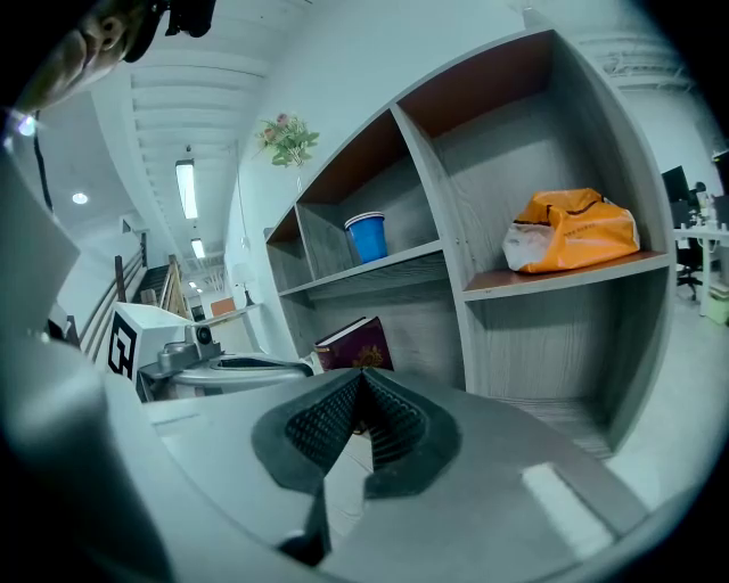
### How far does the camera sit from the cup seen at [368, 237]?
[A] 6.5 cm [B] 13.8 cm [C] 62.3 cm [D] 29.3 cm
D

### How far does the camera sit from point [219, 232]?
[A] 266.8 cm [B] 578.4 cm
A

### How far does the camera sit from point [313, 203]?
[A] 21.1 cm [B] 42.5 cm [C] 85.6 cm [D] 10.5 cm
B

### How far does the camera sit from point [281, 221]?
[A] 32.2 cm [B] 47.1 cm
B

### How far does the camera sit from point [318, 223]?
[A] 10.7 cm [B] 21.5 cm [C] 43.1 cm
C

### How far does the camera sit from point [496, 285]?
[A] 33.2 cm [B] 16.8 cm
B

